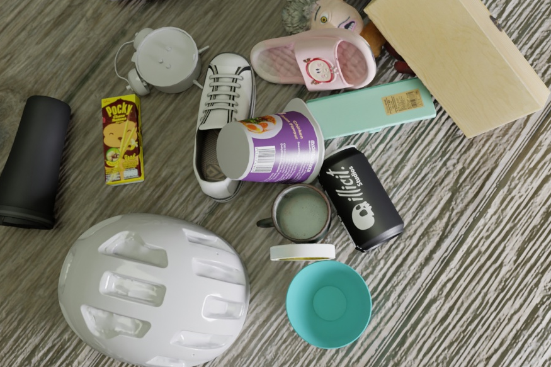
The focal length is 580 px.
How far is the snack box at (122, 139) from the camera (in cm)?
96.9
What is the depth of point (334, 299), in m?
0.818
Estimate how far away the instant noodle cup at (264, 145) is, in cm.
84.9
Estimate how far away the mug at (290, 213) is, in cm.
86.3
